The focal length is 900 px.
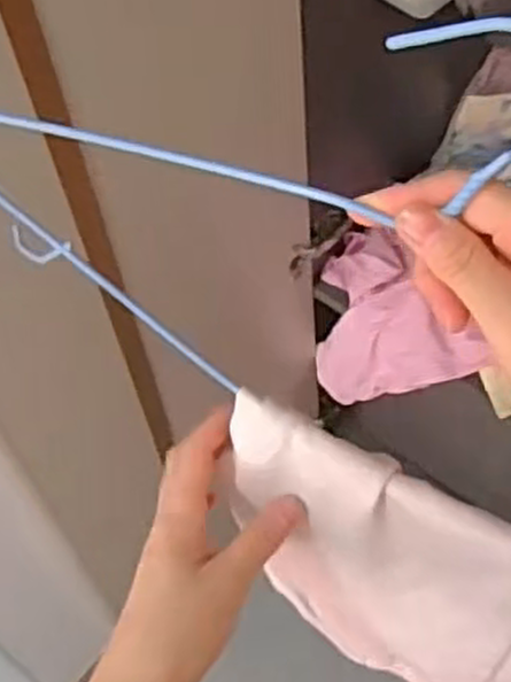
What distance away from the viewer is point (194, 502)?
0.472 metres

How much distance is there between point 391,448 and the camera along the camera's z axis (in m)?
1.568

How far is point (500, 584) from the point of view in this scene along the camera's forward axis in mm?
463

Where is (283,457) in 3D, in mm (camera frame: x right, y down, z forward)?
(15, 59, 466)

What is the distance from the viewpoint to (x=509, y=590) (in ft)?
1.517

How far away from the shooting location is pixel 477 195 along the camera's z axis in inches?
12.81

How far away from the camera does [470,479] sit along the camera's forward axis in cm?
146.7

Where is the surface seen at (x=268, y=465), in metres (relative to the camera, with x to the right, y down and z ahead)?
(0.007, 0.064, 0.476)

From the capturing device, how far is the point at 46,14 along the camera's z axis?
0.610 meters

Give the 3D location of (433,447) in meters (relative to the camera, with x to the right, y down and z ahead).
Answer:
(0.301, 0.177, 1.510)

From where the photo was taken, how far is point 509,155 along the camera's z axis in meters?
0.306

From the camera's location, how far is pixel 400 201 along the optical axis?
0.340 m
